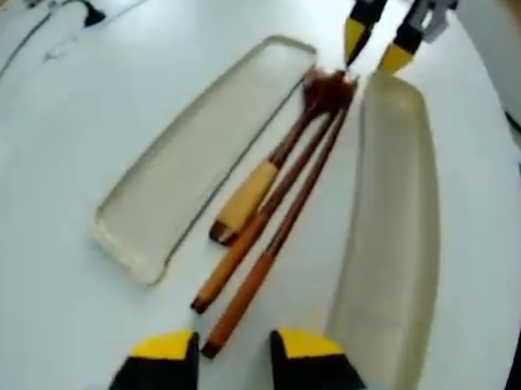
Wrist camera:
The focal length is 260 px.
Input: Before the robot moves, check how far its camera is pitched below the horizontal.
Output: Roughly 62 degrees.
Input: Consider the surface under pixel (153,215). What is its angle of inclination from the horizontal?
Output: Roughly 1 degree.
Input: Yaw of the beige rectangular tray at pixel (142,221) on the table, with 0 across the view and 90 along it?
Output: Roughly 61 degrees.
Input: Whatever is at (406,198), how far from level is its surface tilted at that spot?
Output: Roughly 1 degree.
